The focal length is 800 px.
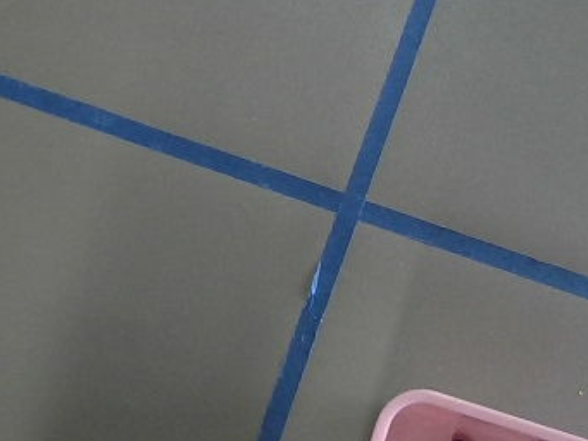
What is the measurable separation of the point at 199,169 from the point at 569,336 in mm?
187

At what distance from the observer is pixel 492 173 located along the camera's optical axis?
0.368 meters

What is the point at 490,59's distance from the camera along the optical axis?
1.235 ft

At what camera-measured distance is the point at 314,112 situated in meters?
0.377

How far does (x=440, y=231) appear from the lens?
36.5 cm

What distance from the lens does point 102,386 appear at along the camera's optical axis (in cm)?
36.1

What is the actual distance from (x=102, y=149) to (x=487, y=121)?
0.587 ft

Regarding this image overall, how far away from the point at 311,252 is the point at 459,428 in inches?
4.08

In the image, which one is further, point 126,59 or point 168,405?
point 126,59

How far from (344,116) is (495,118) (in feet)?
0.236

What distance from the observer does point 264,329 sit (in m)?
0.362

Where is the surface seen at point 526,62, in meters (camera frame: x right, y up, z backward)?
(0.112, 0.076, -0.375)

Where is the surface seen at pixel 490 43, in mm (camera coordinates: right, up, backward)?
(94, 85, -378)

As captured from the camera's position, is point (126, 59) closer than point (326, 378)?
No

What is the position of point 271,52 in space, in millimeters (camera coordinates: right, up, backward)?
(-10, 79, -382)

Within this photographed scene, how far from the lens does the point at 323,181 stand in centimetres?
37.1

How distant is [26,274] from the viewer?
1.218ft

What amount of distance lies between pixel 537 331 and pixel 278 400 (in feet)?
0.399

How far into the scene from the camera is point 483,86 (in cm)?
37.4

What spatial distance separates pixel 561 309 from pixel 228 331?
0.152 m
